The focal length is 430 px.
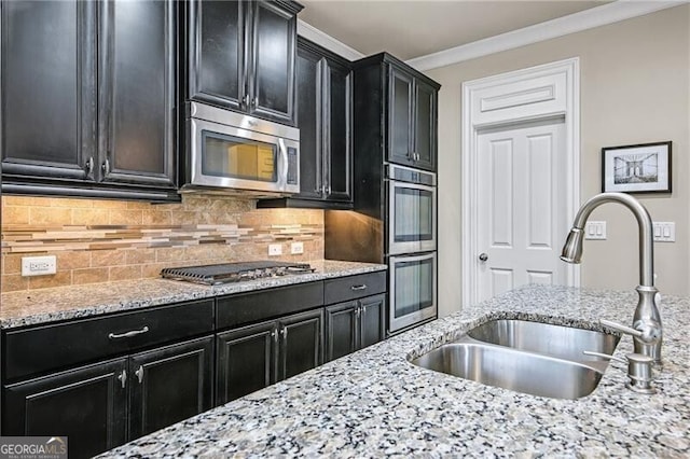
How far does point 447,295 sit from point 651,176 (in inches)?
71.5

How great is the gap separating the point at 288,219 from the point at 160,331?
5.50ft

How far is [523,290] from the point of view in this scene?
6.88 ft

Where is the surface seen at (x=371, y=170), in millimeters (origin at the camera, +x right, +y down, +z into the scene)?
(205, -456, 3311)

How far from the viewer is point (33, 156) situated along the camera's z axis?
1.72 m

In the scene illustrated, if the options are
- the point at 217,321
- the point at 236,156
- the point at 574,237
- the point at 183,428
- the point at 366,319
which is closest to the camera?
the point at 183,428

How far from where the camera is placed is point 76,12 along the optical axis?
1.84 m

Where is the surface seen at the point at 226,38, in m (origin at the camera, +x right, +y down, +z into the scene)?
(-0.66, -1.06, 2.37)

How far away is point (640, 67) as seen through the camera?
9.80 feet

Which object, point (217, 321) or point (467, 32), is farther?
point (467, 32)

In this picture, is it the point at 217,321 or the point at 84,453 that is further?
the point at 217,321

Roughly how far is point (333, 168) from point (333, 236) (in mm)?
616

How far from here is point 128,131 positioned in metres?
2.03

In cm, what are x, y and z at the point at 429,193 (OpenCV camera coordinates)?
(76, -32, 383)

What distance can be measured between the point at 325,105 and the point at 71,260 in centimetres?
194

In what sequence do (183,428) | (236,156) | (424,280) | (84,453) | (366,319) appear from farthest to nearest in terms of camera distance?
(424,280), (366,319), (236,156), (84,453), (183,428)

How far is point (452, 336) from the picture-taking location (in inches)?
52.0

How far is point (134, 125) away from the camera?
204cm

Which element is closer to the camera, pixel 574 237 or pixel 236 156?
pixel 574 237

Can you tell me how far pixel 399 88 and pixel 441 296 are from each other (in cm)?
190

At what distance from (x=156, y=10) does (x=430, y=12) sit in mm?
1943

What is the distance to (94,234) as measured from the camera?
2.22 metres

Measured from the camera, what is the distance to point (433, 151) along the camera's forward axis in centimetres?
390
